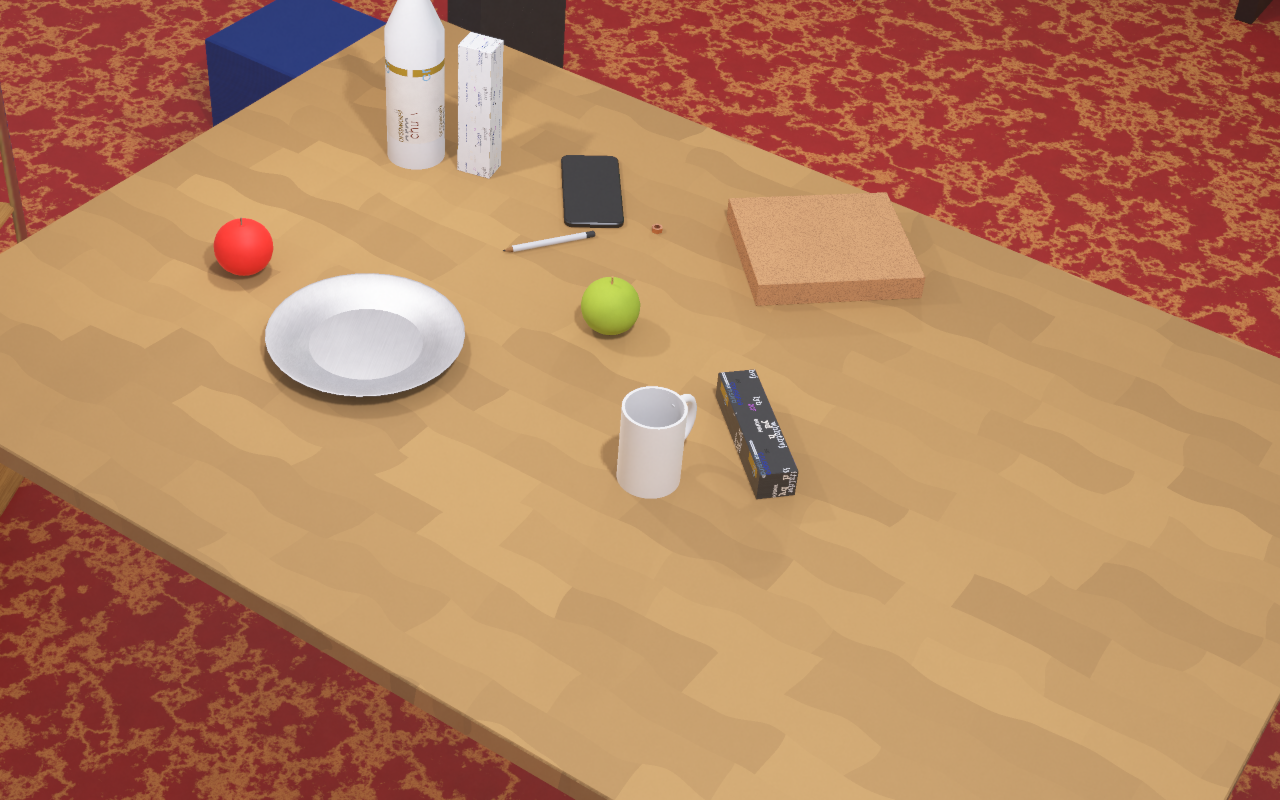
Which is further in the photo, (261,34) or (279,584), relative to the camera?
(261,34)

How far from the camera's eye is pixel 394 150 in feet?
8.110

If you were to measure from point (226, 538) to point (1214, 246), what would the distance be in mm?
2487

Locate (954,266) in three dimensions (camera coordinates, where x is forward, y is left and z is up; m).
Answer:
(2.391, -0.400, 0.170)

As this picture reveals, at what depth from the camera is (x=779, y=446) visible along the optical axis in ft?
6.723

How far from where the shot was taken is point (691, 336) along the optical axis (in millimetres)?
2246

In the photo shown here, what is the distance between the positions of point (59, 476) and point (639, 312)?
684 mm

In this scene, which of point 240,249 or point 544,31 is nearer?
point 240,249

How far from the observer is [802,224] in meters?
2.383

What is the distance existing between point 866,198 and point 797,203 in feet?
0.307

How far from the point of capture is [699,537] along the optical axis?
78.19 inches

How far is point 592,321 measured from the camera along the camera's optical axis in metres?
2.208

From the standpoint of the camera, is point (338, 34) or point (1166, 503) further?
point (338, 34)

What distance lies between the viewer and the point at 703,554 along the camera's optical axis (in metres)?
1.967

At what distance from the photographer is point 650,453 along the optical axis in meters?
1.984

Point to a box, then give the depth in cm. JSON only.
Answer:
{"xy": [756, 434], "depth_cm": 206.2}

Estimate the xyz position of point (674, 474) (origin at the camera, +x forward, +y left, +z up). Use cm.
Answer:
(202.0, -3.7, -8.0)

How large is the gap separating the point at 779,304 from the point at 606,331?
233mm
